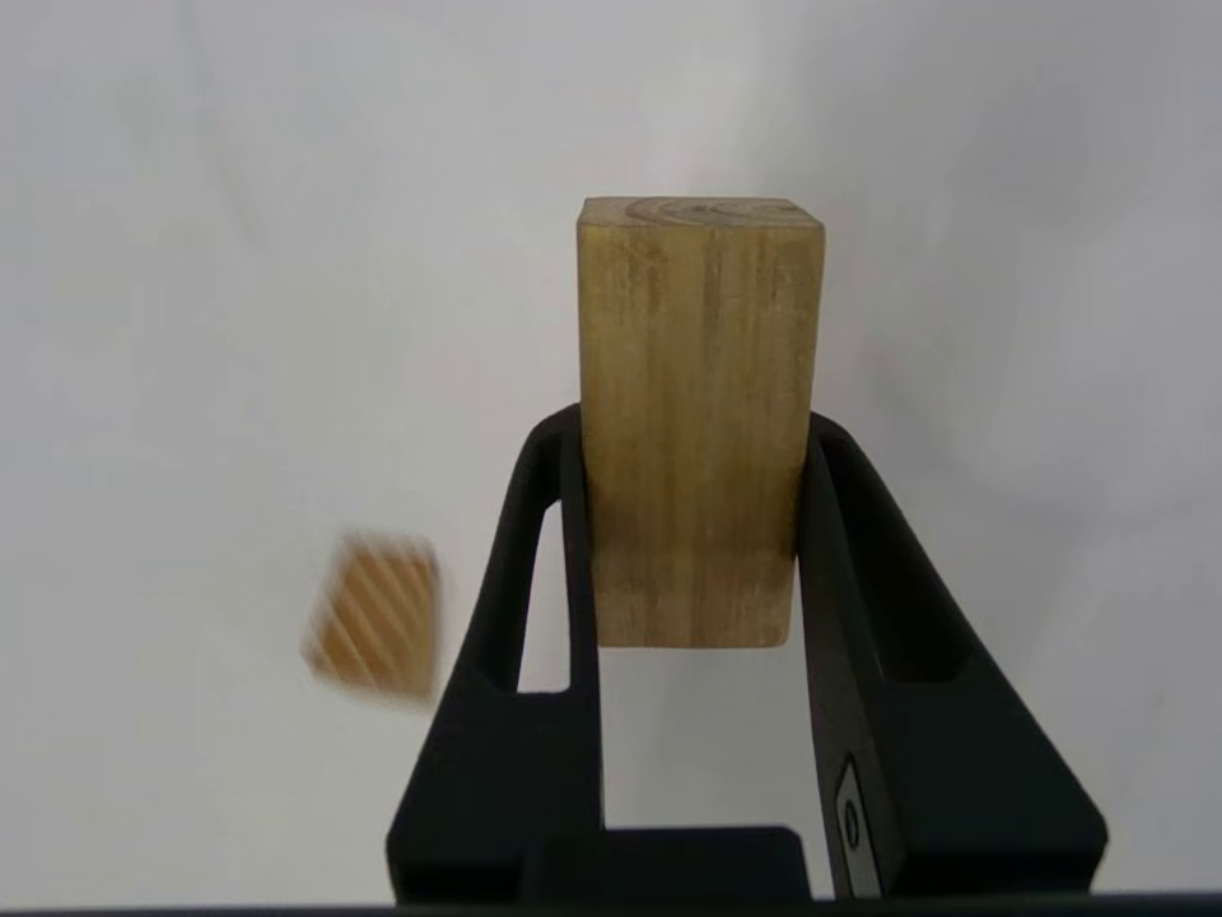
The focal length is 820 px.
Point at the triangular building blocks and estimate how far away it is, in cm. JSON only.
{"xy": [376, 615], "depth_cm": 22.3}
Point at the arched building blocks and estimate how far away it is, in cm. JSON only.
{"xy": [699, 422], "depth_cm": 10.6}
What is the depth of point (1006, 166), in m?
0.17
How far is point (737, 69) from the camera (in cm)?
17.0
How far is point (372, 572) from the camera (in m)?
0.22
